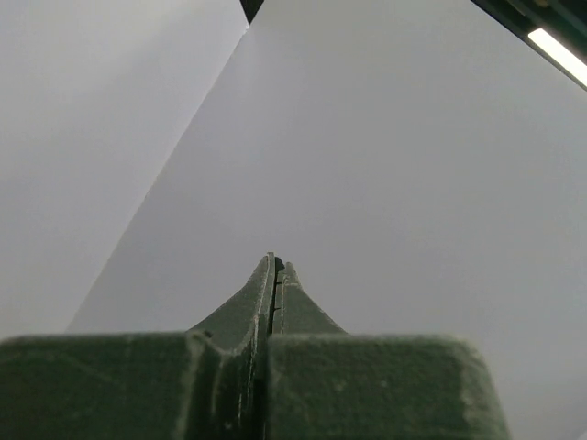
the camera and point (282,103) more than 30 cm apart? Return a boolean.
true
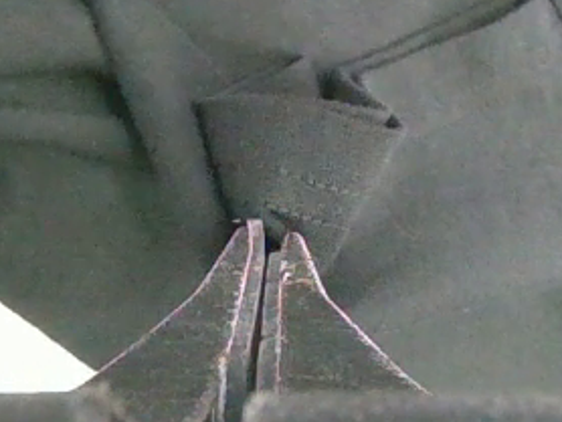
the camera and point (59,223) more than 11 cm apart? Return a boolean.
true
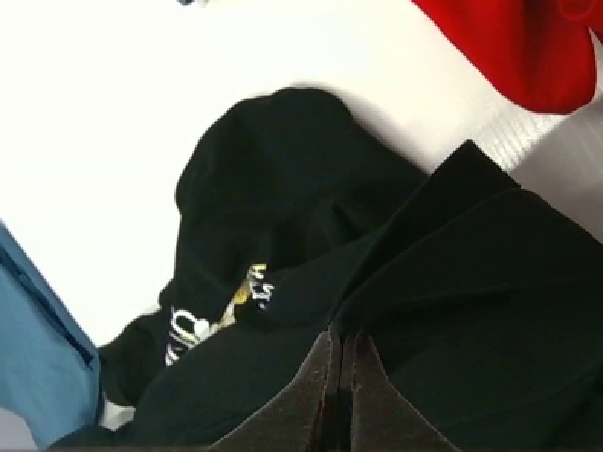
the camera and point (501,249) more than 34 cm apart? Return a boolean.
false
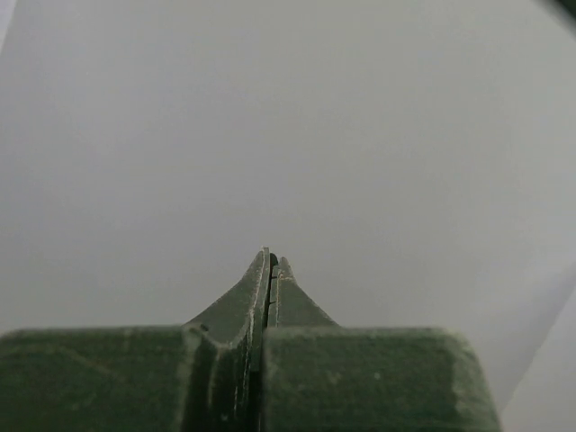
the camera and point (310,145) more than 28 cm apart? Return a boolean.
true
